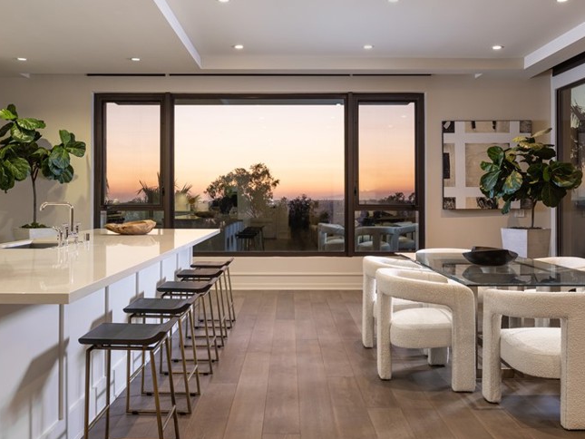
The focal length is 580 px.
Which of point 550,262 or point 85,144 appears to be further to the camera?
point 85,144

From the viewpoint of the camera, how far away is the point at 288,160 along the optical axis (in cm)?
761

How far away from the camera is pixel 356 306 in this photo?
642cm

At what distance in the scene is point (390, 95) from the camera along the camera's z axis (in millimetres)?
7536

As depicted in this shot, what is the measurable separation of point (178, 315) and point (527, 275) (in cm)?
214

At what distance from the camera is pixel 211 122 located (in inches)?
297

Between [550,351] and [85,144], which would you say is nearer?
[550,351]

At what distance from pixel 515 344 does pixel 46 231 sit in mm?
5207

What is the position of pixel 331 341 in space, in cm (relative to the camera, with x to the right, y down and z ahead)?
(32, 101, 483)

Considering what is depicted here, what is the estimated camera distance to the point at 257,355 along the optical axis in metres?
4.39

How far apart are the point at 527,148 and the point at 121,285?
15.1 ft

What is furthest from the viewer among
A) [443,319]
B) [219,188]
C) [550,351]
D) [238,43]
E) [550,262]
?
[219,188]

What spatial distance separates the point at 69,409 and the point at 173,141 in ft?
16.8

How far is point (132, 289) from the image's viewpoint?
153 inches

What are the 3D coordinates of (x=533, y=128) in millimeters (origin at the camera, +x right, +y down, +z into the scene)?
(3157, -1200, 7613)

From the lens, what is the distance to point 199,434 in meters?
2.93

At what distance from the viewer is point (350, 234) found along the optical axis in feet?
24.9

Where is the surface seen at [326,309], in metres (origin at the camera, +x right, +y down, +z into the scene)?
(0.35, 0.96, 6.21)

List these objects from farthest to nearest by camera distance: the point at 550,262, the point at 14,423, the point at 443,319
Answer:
the point at 550,262, the point at 443,319, the point at 14,423

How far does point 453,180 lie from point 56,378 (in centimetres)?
599

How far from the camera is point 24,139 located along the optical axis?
6.59 meters

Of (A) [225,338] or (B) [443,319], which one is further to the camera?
(A) [225,338]

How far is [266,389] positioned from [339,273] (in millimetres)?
4014
